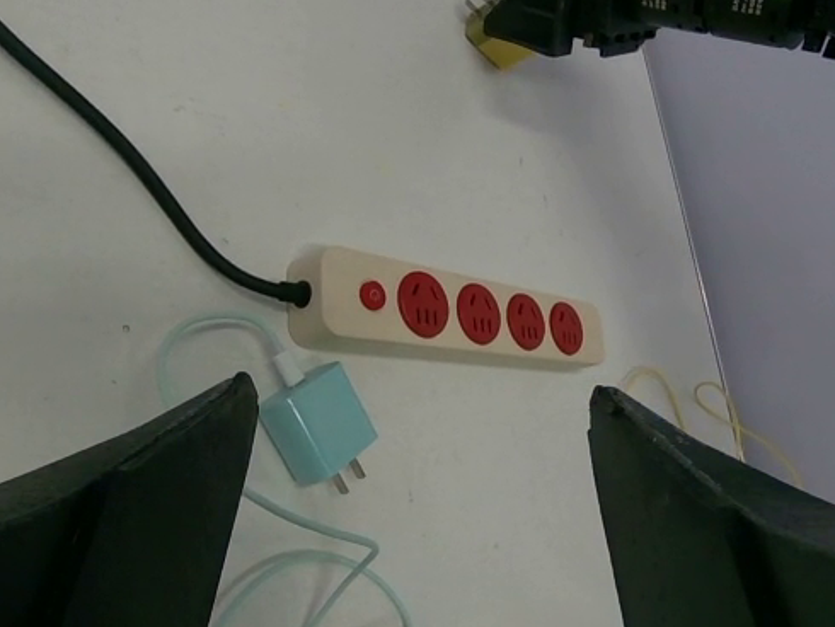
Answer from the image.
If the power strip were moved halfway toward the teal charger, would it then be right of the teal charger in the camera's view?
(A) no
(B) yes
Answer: B
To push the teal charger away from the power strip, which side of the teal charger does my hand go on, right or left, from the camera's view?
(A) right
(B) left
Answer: A
